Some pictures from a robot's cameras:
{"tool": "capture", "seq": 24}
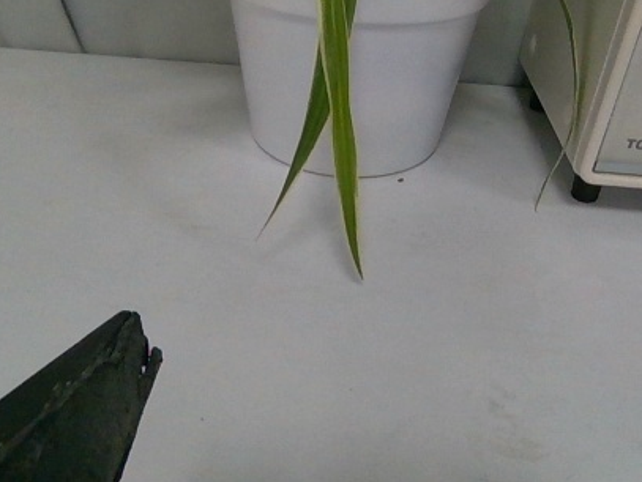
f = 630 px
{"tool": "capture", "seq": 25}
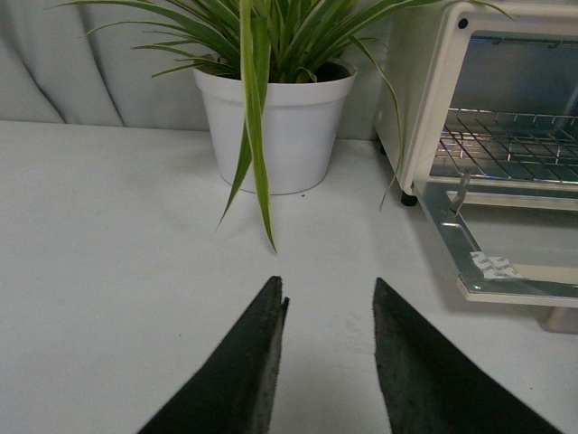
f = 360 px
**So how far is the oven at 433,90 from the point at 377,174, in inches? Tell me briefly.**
Estimated: 6.8 in.

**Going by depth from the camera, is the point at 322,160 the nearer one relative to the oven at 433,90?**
no

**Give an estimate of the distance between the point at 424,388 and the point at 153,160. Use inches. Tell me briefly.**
roughly 19.1 in

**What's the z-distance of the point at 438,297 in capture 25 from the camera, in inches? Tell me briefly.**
About 11.7 in from the camera.

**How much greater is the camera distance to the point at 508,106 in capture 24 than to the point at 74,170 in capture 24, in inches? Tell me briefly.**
Around 4.4 in deeper.

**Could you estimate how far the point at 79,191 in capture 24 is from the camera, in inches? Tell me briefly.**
Approximately 15.6 in.

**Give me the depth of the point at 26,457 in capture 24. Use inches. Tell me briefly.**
Close to 2.7 in.

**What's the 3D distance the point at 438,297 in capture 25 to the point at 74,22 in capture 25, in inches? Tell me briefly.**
The distance is about 21.4 in.

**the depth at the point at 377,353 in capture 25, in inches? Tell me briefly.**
It's roughly 3.6 in from the lens.

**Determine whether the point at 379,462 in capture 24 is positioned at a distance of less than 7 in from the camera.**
no

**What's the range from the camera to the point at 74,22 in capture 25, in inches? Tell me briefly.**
Roughly 18.4 in.

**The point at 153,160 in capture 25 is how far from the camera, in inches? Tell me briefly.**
I'd say 19.3 in.

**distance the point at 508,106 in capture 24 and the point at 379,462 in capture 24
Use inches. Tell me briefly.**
It comes to 14.7 in.

